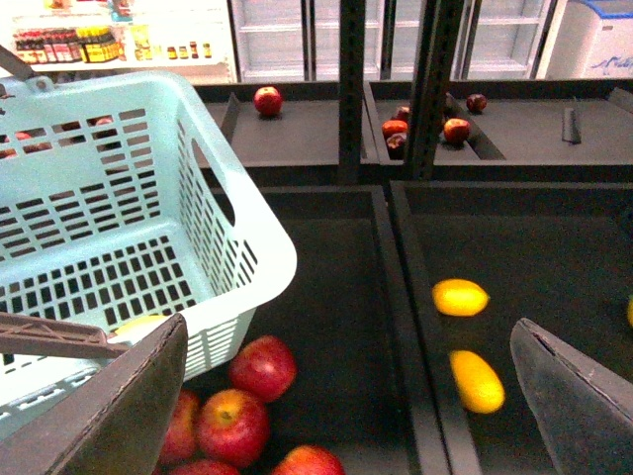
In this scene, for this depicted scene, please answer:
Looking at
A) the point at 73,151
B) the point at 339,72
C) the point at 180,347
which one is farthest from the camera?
the point at 339,72

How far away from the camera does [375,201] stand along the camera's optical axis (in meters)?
0.782

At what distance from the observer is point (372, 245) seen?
76.5cm

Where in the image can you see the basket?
[248, 248]

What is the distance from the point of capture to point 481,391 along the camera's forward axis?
0.478m

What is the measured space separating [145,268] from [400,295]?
0.352m

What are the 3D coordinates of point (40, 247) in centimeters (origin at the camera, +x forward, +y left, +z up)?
(44.3, 31.4, -0.6)

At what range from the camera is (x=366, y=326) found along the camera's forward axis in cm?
60.9

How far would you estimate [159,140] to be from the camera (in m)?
0.435

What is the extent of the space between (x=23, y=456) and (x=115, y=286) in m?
0.434

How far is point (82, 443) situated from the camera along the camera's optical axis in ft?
0.201

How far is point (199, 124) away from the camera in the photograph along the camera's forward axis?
13.87 inches

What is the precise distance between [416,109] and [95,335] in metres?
0.729

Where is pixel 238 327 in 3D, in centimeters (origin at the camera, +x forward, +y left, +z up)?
(33.4, 6.6, -7.2)

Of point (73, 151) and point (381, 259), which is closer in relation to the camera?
point (73, 151)

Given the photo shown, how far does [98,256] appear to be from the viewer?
47.0 cm

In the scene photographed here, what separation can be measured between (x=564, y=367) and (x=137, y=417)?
0.282 ft

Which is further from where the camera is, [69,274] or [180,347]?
[69,274]
